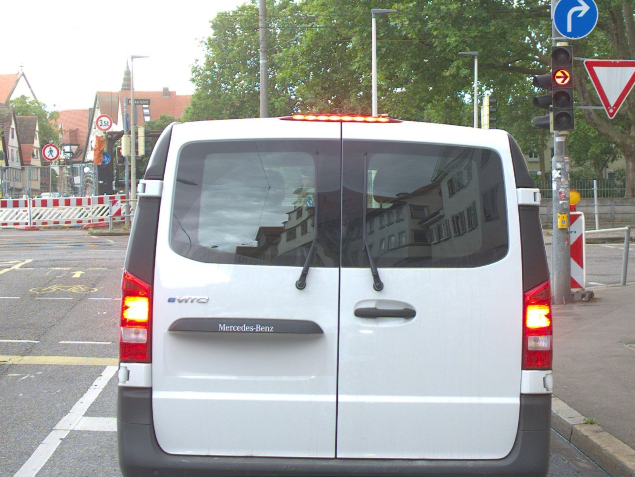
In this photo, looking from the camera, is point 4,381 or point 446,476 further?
point 4,381

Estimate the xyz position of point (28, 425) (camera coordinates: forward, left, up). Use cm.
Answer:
(904, 192, -124)

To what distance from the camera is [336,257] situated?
543 centimetres

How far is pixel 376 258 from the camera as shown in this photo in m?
5.41

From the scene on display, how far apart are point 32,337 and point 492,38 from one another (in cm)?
3035

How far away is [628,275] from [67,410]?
625 inches

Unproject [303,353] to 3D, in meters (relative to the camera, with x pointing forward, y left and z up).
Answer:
(5.42, 0.05, -0.45)

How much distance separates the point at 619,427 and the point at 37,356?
5.77 meters

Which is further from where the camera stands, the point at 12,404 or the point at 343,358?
the point at 12,404

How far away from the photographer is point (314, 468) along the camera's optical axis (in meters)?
5.46

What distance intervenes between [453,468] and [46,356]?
753cm

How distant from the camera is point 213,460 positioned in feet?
17.9

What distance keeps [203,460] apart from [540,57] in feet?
146

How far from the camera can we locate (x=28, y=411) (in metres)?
9.50

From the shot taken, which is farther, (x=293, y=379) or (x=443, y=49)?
(x=443, y=49)

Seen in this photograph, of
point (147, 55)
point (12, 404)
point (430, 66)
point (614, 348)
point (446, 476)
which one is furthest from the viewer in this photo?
point (430, 66)

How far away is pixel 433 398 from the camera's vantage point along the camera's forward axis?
5.48 meters

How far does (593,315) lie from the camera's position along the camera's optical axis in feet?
53.6

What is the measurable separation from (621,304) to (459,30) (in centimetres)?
2506

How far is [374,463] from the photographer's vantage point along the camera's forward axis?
18.0 feet

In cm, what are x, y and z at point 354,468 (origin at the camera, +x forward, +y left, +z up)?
(547, -15, -92)

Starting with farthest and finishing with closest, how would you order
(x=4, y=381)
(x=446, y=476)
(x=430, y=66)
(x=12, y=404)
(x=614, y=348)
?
(x=430, y=66) → (x=614, y=348) → (x=4, y=381) → (x=12, y=404) → (x=446, y=476)

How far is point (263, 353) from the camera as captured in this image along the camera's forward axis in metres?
5.43
